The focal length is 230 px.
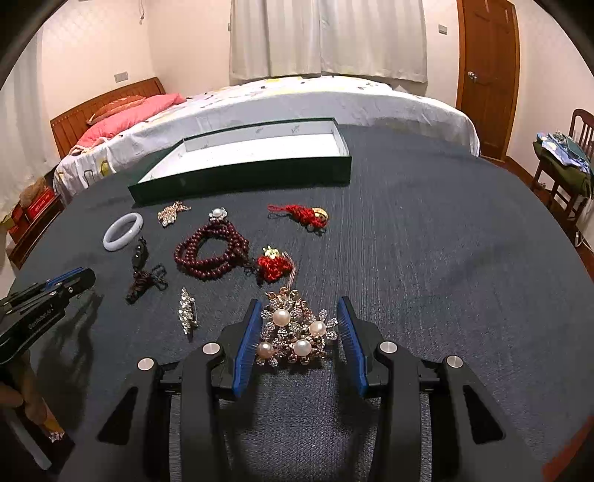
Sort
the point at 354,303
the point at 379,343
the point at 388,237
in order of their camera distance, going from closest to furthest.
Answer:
the point at 379,343, the point at 354,303, the point at 388,237

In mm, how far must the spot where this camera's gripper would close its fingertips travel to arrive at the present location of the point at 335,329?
25

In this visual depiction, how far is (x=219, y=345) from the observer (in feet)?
0.247

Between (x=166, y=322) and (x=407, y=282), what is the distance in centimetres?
18.8

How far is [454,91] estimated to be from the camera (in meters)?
1.330

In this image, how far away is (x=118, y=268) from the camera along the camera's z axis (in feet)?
0.633

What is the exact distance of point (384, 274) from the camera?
166 millimetres

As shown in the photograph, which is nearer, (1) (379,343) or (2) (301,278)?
(1) (379,343)

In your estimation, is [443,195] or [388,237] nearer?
[388,237]

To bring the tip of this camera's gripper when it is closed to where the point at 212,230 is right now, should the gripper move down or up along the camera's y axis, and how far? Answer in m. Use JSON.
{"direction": "up", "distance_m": 0.054}

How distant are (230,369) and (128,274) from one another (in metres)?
0.195

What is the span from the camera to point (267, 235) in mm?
208

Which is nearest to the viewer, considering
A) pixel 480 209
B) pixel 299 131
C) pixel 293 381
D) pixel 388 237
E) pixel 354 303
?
pixel 293 381

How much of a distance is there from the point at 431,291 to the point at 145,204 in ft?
1.237

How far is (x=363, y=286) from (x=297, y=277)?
50mm

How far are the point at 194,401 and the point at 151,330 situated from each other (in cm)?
12.9

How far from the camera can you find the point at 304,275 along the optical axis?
0.173 m

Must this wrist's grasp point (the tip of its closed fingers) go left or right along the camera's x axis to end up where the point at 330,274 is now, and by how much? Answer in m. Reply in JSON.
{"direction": "right", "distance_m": 0.022}

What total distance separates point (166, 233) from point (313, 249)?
6.63 inches

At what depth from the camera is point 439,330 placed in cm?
12.7

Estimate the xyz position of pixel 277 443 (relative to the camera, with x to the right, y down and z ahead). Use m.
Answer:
(-0.013, 0.106, 0.089)

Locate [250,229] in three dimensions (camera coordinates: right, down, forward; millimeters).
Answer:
(-48, -19, 217)

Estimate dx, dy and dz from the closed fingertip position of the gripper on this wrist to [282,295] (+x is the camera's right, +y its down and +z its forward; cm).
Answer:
(-1.2, -0.7, 1.5)

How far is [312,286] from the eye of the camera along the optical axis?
165 mm

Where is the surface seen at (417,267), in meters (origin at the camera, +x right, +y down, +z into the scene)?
(0.095, 0.015, 0.167)

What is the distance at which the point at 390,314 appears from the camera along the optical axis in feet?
0.464

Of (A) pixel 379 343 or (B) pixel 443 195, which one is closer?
(A) pixel 379 343
